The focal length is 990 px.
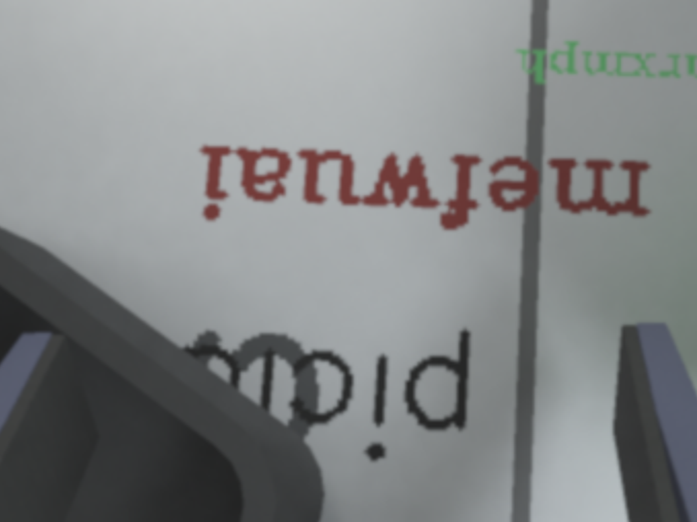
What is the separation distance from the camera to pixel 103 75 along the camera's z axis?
0.20m

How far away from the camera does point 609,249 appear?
0.18 m

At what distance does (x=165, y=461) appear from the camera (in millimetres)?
183

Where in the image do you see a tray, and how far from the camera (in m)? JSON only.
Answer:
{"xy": [138, 498], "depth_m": 0.182}

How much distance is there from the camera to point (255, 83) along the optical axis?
0.20 metres

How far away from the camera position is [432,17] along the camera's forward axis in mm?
196

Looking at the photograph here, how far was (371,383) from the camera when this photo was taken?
0.602 feet

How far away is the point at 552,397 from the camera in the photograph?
17.8 centimetres
